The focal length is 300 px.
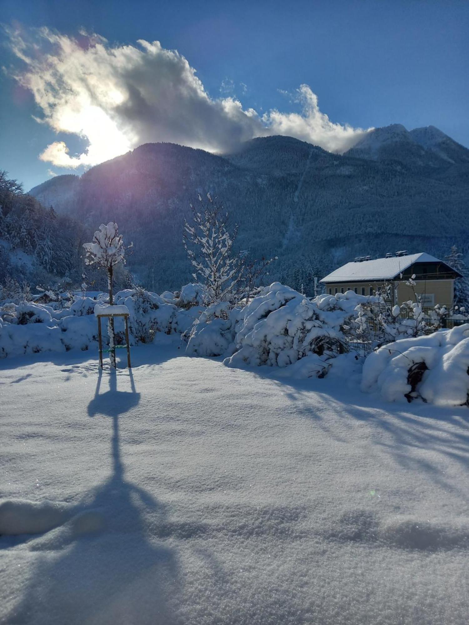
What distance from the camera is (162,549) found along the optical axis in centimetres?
140

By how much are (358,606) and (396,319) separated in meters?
5.34

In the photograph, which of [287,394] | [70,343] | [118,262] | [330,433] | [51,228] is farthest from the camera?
[51,228]

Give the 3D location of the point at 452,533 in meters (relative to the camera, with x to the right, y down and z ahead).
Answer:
(1.07, 1.09, 1.47)

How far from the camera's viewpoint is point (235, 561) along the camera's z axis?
1.33m

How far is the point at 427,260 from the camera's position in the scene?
26141 millimetres

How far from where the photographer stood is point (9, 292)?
59.7ft

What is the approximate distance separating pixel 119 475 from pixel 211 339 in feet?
17.8

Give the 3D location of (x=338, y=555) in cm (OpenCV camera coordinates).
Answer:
(47, 111, 136)

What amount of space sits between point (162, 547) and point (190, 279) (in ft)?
256

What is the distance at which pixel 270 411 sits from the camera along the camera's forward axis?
10.8ft

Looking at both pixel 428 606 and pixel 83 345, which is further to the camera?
pixel 83 345

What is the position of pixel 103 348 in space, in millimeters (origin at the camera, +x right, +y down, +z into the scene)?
(-3761, 1038, 8602)

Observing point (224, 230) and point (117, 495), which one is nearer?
point (117, 495)

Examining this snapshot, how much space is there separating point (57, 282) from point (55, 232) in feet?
28.7

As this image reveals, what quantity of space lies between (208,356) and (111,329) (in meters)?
2.33

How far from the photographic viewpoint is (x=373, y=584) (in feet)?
3.99

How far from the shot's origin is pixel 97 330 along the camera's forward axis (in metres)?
8.91

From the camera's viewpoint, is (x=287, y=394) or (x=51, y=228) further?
(x=51, y=228)

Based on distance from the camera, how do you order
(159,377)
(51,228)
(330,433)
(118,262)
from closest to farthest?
1. (330,433)
2. (159,377)
3. (118,262)
4. (51,228)

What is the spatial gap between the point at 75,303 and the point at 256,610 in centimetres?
1186

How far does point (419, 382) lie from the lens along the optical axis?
3668mm

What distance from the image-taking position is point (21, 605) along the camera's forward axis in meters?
1.13
